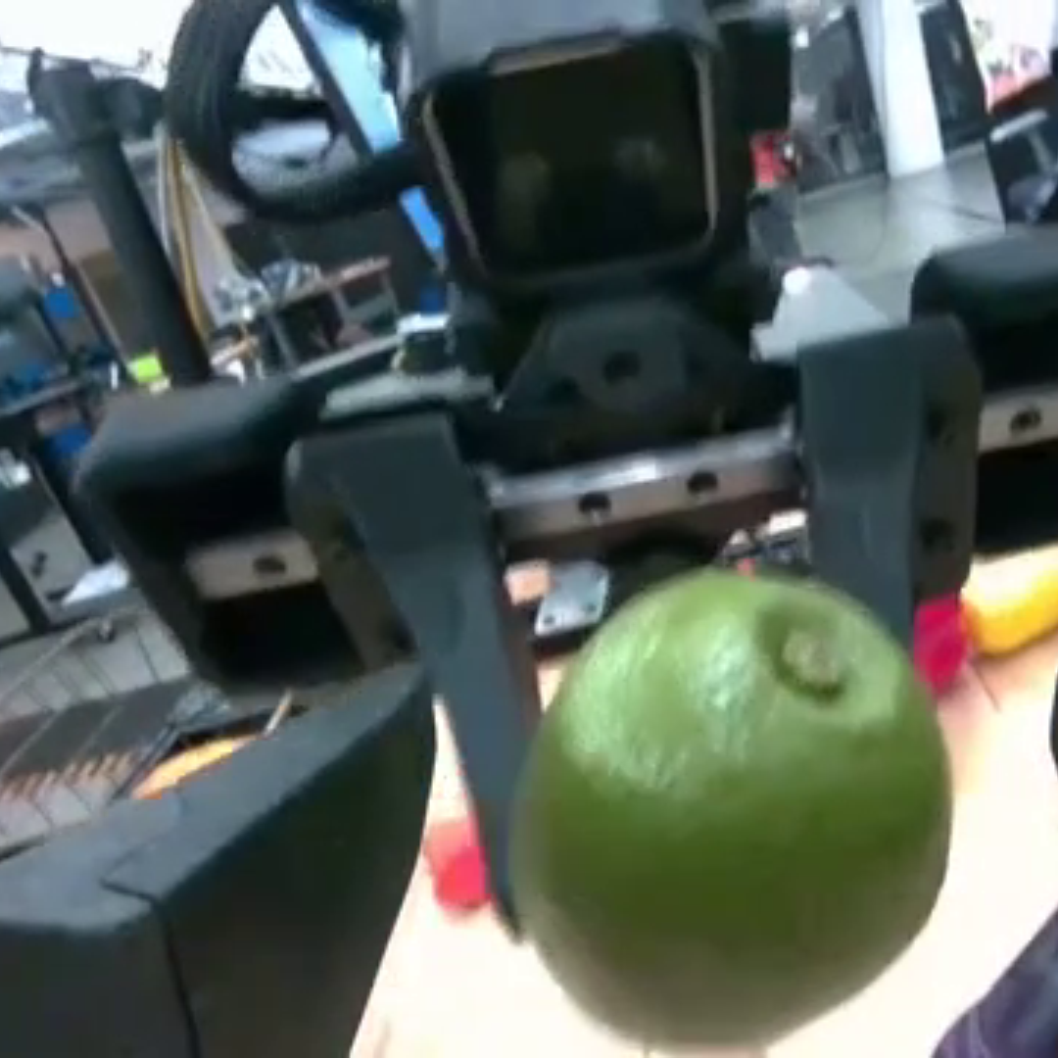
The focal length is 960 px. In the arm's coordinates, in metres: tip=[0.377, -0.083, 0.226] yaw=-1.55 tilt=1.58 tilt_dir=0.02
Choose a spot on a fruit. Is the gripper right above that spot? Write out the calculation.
Fruit: at (733, 803)
Where the gripper would land: (751, 703)
Error right in the picture ≈ -0.002 m
Error up in the picture ≈ -0.024 m
Picture right, in the arm's axes = (cos(yaw), sin(yaw)) = (cos(-1.55), sin(-1.55)) = (0.021, -1.000)
Picture up, in the arm's axes = (-sin(yaw), cos(yaw)) = (1.000, 0.021)
Move = error right × picture right + error up × picture up = -0.002 × (0.021, -1.000) + (-0.024) × (1.000, 0.021) = (-0.024, 0.001) m
Goal = tip + move = (0.377, -0.083) + (-0.024, 0.001) = (0.353, -0.082) m
Length of the move = √((-0.024)² + 0.001²) = 0.024 m
Lined up (within 0.02 m)? 0.024 ≥ 0.02, so no
